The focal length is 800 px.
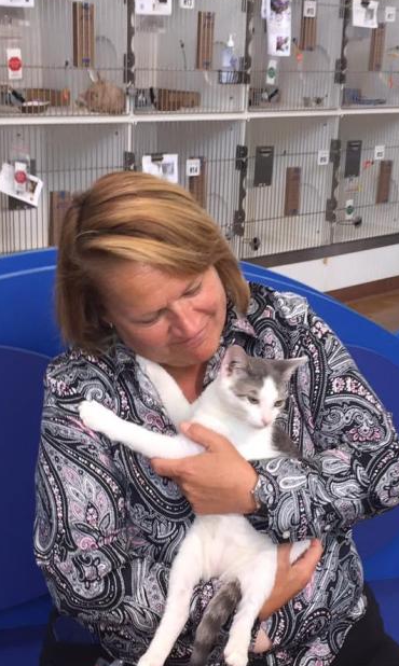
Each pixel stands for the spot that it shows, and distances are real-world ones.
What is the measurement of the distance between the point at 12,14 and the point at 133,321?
224 cm

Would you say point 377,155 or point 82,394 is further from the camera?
point 377,155

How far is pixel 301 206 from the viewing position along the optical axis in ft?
13.3

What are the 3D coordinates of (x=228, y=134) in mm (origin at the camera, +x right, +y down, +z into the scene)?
(127, -887, 3566)

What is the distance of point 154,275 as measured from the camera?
1014 mm

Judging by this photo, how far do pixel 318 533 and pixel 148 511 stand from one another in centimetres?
23

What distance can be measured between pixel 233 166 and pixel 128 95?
0.68 meters

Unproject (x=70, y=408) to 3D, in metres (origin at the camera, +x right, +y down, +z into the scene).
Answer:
(-0.17, 0.10, 1.06)

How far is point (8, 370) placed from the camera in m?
1.35

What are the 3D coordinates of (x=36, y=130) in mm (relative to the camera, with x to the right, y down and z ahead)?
(-643, -796, 3143)

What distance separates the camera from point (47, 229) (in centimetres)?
314

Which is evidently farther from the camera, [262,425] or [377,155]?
[377,155]

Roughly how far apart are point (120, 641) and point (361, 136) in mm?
3695

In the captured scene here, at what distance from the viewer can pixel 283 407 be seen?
1170 millimetres

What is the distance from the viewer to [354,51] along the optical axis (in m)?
4.00

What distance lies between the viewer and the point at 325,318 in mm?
1624

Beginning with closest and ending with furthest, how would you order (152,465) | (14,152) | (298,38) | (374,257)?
(152,465), (14,152), (298,38), (374,257)

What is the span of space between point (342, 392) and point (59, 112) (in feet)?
7.13

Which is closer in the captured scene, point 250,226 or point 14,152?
point 14,152

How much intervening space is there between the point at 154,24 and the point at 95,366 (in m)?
2.56

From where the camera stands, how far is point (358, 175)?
425 centimetres

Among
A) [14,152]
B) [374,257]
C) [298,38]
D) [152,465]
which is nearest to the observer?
[152,465]

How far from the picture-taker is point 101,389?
1.09 meters
